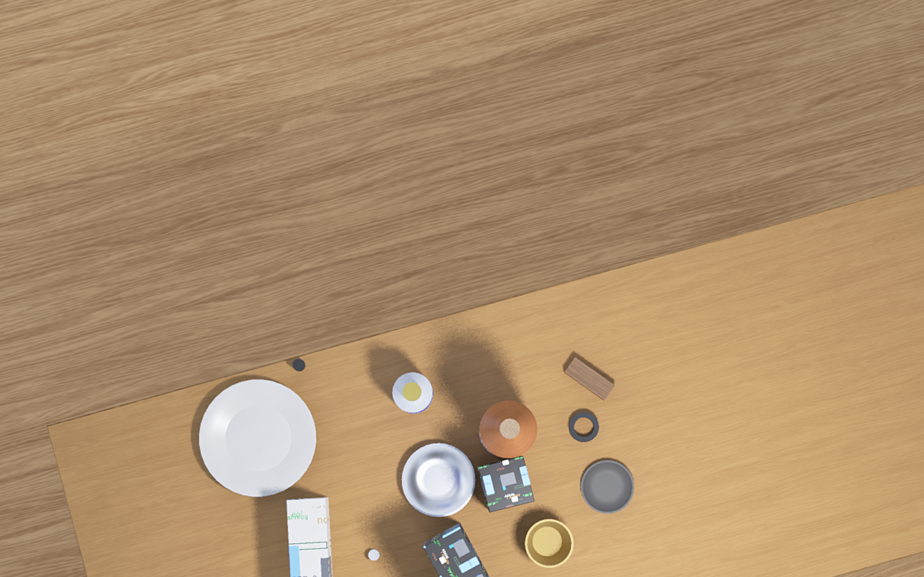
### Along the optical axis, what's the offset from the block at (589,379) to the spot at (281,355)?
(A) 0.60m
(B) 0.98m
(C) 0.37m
B

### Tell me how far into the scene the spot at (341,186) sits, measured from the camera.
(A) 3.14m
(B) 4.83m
B

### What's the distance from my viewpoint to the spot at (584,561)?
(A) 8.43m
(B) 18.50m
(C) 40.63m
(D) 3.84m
D

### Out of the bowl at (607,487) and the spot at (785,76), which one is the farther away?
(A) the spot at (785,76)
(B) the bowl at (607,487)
A

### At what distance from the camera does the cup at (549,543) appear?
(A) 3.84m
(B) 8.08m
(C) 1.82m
A

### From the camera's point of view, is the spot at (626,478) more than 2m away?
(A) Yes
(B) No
A

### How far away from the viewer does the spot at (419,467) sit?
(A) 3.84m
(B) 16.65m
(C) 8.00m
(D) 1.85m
A

